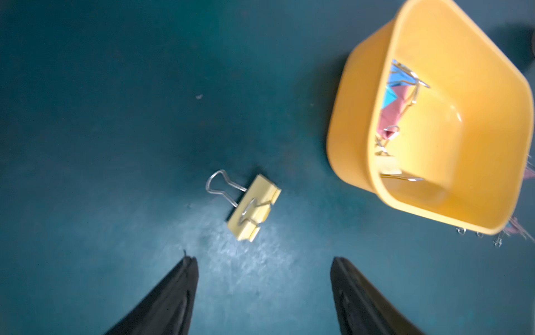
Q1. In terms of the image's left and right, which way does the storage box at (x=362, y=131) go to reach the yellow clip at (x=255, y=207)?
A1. left

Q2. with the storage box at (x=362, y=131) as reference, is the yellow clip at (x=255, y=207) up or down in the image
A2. down

